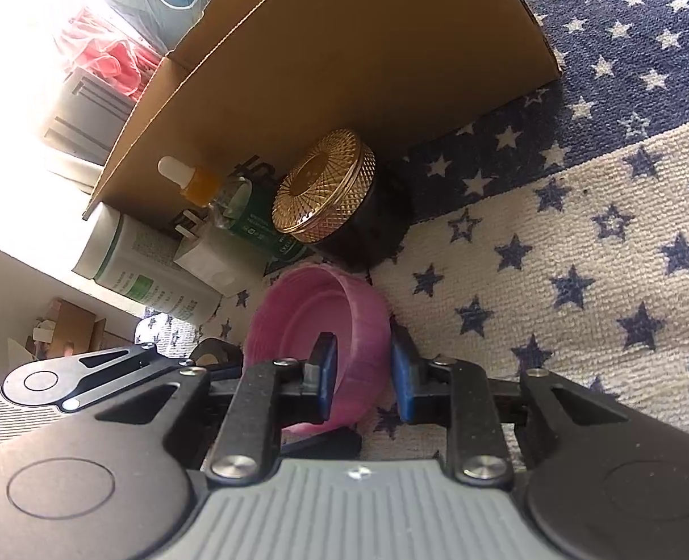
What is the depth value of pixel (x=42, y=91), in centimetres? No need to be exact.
163 centimeters.
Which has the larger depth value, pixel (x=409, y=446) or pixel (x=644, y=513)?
Pixel (x=409, y=446).
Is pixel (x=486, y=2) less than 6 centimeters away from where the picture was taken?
No.
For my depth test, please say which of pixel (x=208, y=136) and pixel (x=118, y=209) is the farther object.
Pixel (x=118, y=209).
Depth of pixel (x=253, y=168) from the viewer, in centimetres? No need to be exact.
24 centimeters.
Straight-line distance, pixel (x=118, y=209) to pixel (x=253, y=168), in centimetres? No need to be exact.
12 centimeters.
